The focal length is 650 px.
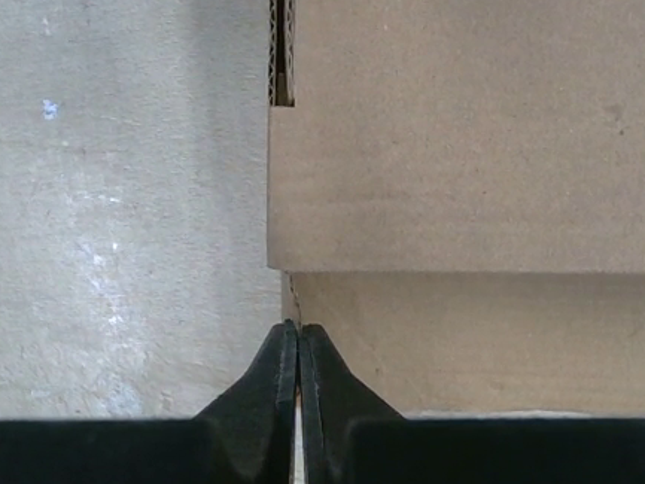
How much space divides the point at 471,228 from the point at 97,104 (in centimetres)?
10.3

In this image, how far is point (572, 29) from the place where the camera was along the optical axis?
11.6 cm

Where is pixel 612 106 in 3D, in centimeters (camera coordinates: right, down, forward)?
(5.3, -2.5, 11.8)

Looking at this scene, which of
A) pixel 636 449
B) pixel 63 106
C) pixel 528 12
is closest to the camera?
pixel 636 449

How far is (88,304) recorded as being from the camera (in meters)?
0.175

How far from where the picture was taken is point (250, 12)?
0.163 m

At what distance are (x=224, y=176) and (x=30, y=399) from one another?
83 millimetres

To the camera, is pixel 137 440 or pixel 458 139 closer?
pixel 137 440

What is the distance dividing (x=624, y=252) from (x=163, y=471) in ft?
0.361

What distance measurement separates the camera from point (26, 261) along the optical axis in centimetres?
17.3

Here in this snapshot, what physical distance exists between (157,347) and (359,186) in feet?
0.287

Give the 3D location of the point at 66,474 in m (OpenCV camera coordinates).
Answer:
(-0.013, 0.012, 0.033)

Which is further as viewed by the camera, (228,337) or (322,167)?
(228,337)

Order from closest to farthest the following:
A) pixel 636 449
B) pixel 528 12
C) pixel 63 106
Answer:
pixel 636 449 → pixel 528 12 → pixel 63 106

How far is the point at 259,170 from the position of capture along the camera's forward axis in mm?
170

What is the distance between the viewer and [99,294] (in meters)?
0.175

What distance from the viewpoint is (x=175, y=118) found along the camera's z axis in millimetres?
167

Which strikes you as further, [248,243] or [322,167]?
[248,243]

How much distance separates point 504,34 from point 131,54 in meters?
0.096

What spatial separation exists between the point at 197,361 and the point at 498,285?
83mm

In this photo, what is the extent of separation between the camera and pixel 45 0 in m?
0.161

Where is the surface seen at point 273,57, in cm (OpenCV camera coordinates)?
(-0.9, -3.4, 11.8)

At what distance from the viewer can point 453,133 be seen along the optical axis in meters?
0.118
